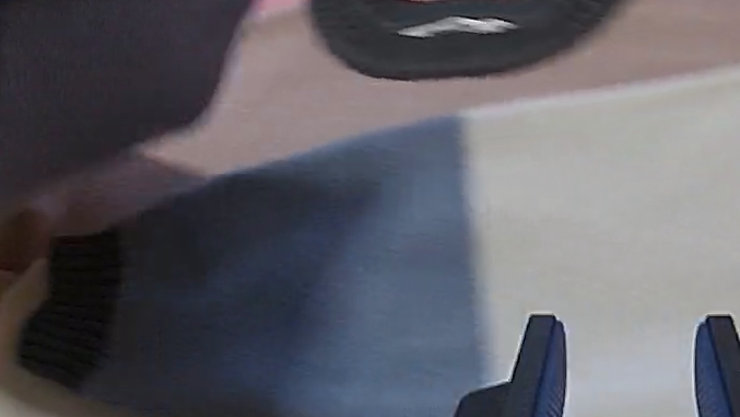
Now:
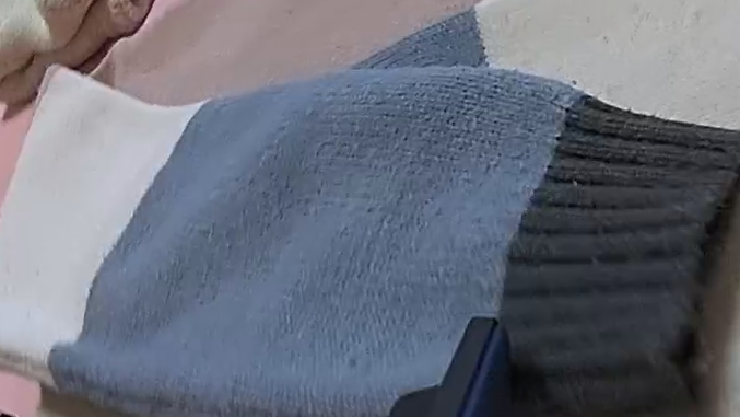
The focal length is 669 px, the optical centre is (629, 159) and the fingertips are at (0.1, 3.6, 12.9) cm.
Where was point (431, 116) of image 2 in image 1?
[430, 200]
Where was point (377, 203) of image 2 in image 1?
[380, 262]
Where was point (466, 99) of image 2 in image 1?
[460, 191]
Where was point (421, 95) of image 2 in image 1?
[422, 182]
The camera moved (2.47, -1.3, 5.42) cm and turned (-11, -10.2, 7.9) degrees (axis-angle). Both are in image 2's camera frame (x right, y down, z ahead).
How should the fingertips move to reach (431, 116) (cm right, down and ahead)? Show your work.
In image 1: (430, 200)
Lens distortion: small
Without the rotation = (430, 200) rotated by (11, 10.2, -7.9) degrees = (552, 90)
Shift in x = 552 − 431 = 121 px
Pixels from centre = 552 − 629 = -77 px
Depth = (focal length × move right − pixels from centre × move ahead) / shift = (669 × 2.47 − (-77) × 5.42) / 121 = (1652.43 − (-417.34)) / 121 = 2069.77 / 121 = 17.1 cm
Right of the camera = (x − centre x) × depth / focal length = (431 − 629) × 17.1 / 669 = -5.1 cm
Down from the camera = (y − centre y) × depth / focal length = (116 − 159) × 17.1 / 669 = -1.1 cm
Offset = (right, down, depth) − fingertips = (-5.1, -1.1, 17.1) − (0.1, 3.6, 12.9) = (-5.2, -4.7, 4.2) cm
Between the fingers? no
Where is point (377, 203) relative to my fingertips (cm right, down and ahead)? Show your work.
In image 1: (380, 262)
Lens distortion: large, but it mostly cancels out here
Without the rotation = (380, 262) rotated by (11, 10.2, -7.9) degrees = (518, 154)
Shift in x = 518 − 377 = 141 px
Pixels from centre = 518 − 629 = -111 px
Depth = (focal length × move right − pixels from centre × move ahead) / shift = (669 × 2.47 − (-111) × 5.42) / 141 = (1652.43 − (-601.62)) / 141 = 2254.05 / 141 = 16.0 cm
Right of the camera ≈ -6.3 cm
Down from the camera ≈ 1.1 cm
Offset = (right, down, depth) − fingertips = (-6.3, 1.1, 16.0) − (0.1, 3.6, 12.9) = (-6.4, -2.5, 3.1) cm
Between the fingers? no
